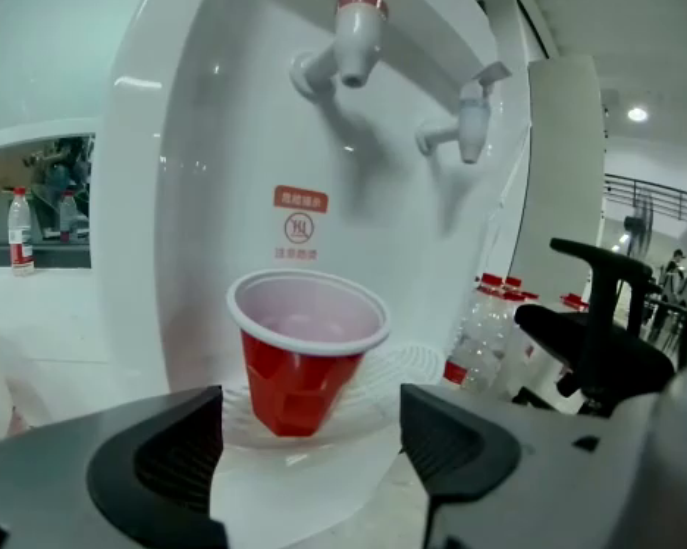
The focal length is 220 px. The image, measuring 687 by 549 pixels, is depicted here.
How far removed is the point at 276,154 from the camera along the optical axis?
0.108 m

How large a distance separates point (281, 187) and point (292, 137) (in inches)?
1.17

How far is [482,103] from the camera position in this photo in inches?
4.89

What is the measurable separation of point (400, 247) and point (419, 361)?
11.4cm

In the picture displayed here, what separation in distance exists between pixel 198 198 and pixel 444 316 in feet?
0.779

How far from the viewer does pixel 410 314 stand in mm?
210

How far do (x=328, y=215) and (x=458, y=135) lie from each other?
0.117 metres

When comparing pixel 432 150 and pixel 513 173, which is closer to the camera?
pixel 432 150

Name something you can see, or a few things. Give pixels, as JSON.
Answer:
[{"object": "red-capped tap", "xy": [355, 28]}, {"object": "white water dispenser", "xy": [185, 198]}, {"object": "red plastic cup", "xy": [307, 364]}]

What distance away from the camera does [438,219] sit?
0.646 feet

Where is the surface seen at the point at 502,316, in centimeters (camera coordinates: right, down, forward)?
(46.5, 11.9, 57.7)

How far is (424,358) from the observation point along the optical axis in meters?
0.210

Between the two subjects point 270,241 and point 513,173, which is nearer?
point 270,241

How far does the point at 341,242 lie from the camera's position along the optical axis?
146mm

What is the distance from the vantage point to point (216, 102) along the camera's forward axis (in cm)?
8.3

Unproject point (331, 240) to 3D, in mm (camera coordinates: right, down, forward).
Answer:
(-8, -22, 141)

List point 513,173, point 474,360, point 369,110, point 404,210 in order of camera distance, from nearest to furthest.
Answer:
point 369,110 → point 404,210 → point 474,360 → point 513,173

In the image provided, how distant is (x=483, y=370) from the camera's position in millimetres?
611
